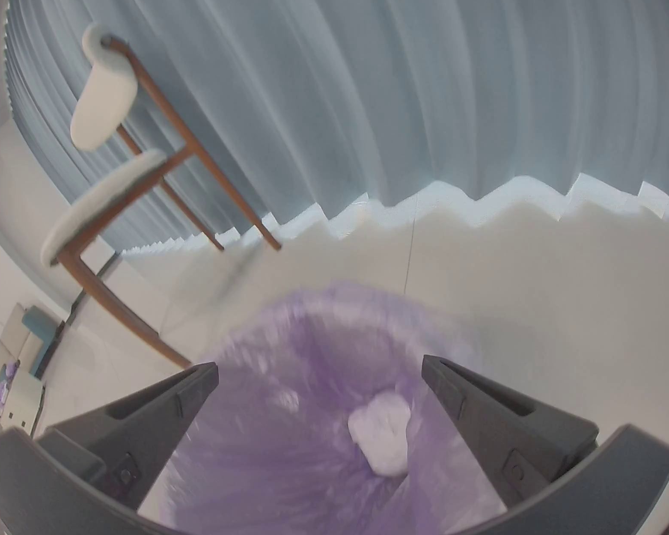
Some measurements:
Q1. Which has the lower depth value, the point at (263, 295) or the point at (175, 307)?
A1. point at (263, 295)

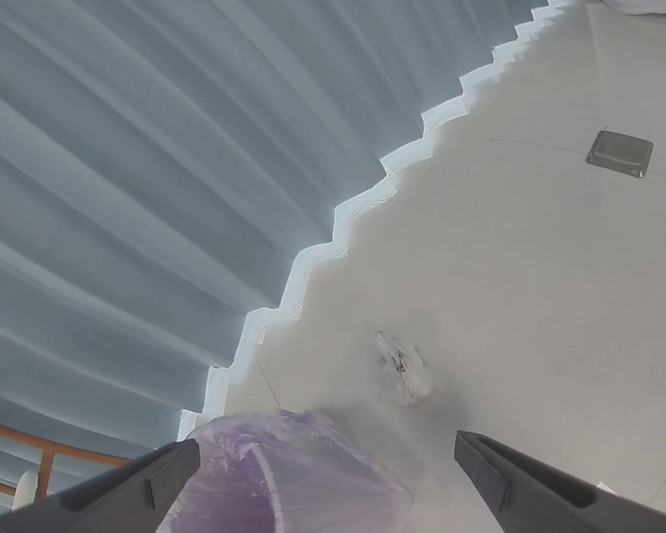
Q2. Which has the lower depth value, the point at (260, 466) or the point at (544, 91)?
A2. point at (260, 466)

